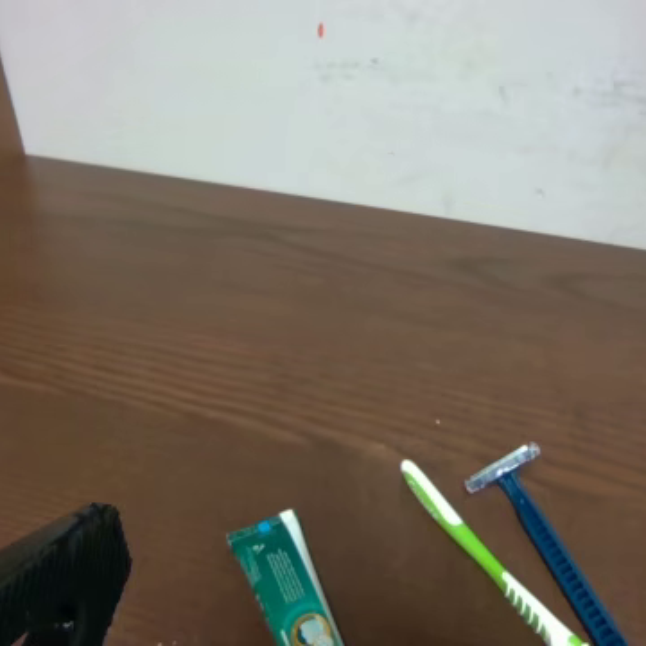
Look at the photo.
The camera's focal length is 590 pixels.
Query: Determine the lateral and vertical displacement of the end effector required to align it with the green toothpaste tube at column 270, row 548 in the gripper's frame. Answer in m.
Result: left by 0.053 and down by 0.135
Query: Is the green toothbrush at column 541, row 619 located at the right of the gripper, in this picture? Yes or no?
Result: Yes.
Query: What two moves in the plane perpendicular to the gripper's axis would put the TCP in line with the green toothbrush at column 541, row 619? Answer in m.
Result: right by 0.065 and down by 0.148
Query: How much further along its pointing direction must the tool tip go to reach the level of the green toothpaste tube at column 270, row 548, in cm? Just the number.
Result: 12.1
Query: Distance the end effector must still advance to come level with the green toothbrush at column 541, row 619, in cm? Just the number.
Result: 9.4
